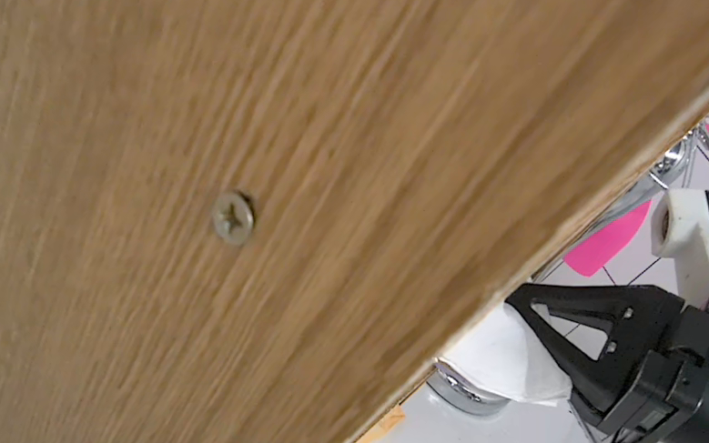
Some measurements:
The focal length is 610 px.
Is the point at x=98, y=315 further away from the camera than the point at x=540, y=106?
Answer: yes
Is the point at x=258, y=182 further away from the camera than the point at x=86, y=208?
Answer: no
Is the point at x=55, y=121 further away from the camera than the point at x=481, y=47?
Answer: yes
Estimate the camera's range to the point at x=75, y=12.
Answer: approx. 10.7 cm
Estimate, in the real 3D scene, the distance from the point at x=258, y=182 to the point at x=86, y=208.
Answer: approx. 4.4 cm
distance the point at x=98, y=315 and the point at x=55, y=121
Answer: approx. 3.6 cm
